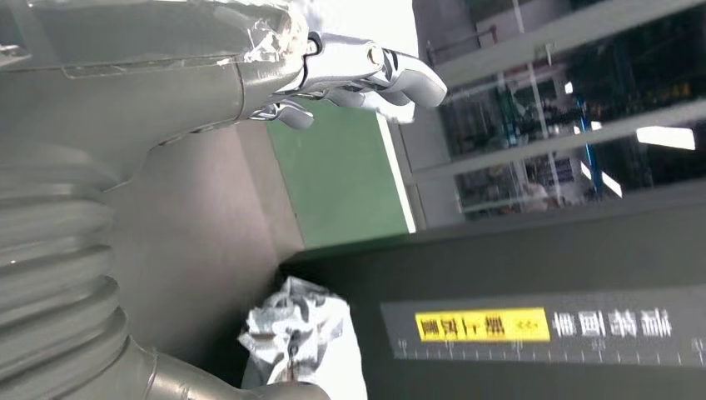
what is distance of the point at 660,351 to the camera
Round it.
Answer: Approximately 21 centimeters.
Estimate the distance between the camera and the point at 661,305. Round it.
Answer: Approximately 20 centimeters.
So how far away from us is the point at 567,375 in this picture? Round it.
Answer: Approximately 23 centimeters.
